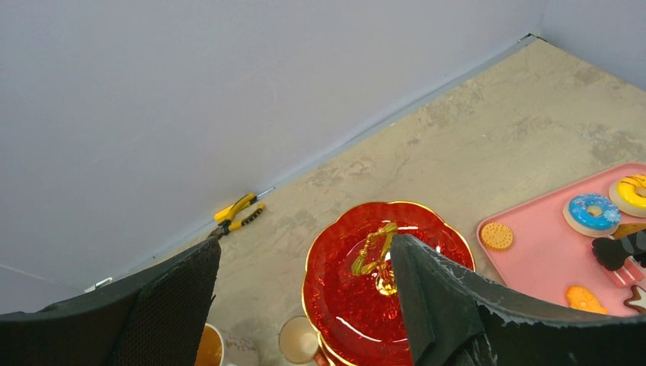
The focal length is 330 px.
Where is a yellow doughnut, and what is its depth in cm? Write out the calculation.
Location: (626, 194)
Endpoints: (627, 177), (627, 213)
Size in the image = 213 − 177 = 36 px
Physical size ≈ 5.8 cm
Distance = focal length × physical size / size in the image = 330 × 5.8 / 36 = 53.2 cm
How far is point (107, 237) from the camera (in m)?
0.62
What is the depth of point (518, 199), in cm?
55.8
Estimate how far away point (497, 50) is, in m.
0.76
